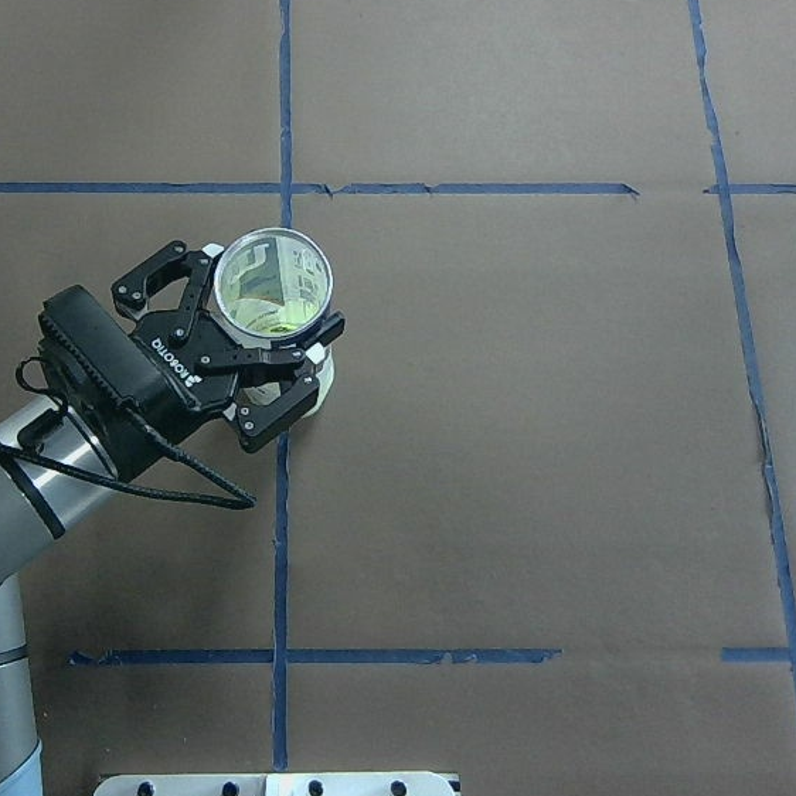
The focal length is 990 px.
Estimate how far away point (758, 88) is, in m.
0.939
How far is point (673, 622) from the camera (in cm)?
76.7
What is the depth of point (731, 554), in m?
0.787
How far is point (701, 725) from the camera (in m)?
0.739
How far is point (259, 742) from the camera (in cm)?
73.5
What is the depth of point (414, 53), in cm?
95.1
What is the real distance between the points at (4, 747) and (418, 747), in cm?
30.2
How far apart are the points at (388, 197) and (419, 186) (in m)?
0.030
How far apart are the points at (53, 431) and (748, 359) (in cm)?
59.5
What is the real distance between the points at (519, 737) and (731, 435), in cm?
30.0
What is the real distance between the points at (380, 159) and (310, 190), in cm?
7.1
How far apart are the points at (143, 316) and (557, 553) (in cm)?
39.0
